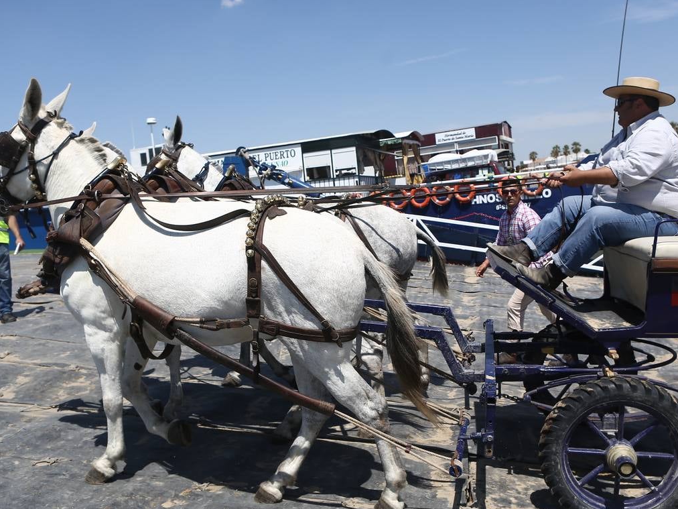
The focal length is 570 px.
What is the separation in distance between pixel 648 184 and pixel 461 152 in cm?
3257

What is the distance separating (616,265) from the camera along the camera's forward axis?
3835mm

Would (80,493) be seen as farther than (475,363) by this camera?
No

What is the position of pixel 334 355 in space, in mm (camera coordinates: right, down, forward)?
(-22, 589, 3359)

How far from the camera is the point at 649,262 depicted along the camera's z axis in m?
3.14

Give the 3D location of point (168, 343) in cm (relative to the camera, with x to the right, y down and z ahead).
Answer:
(-121, 63, 416)

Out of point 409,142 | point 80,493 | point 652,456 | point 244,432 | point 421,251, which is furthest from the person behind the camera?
point 409,142

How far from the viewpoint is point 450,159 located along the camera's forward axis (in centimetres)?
2563

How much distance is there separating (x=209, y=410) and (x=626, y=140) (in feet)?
12.9

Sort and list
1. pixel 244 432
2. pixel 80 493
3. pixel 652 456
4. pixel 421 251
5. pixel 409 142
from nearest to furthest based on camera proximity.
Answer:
pixel 652 456
pixel 80 493
pixel 244 432
pixel 421 251
pixel 409 142

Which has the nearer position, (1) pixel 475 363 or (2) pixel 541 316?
(1) pixel 475 363

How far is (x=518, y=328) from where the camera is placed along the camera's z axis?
561 cm

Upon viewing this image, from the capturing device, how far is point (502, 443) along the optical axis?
4152 mm

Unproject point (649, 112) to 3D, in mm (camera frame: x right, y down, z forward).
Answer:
(2070, -947, 3656)

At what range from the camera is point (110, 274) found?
3575 millimetres

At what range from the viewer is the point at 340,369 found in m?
3.38

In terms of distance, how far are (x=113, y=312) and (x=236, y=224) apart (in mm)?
1037

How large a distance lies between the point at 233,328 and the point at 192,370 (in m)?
3.06

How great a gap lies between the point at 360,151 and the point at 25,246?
1124 cm

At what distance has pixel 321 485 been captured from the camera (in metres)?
3.72

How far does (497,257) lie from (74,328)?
5766mm

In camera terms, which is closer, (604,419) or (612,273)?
(604,419)

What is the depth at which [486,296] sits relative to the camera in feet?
28.6
